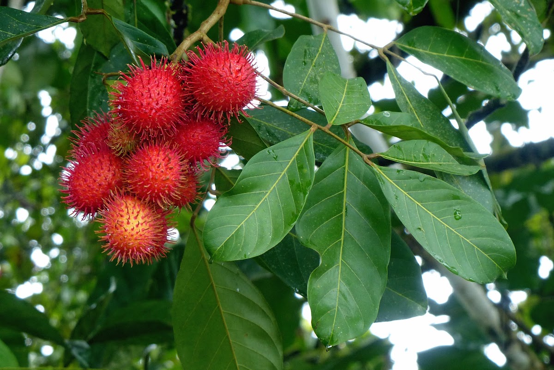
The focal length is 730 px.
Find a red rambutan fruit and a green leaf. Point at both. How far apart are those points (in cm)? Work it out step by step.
Red rambutan fruit: at (149, 98), depth ~ 44.4 cm
Green leaf: at (346, 247), depth ~ 44.4 cm
Offset across the image ~ 15.0 cm
Depth offset = 44.4 - 44.4 = 0.0 cm
Straight-line distance = sqrt(offset across the image**2 + depth offset**2) = sqrt(15.0**2 + 0.0**2) = 15.0 cm
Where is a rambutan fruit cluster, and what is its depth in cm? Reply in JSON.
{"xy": [154, 146], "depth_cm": 46.0}
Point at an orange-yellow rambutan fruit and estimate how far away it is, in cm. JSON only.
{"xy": [133, 229], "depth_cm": 45.0}
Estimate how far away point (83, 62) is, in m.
0.585
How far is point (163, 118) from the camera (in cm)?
45.4
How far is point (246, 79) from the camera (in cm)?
46.8
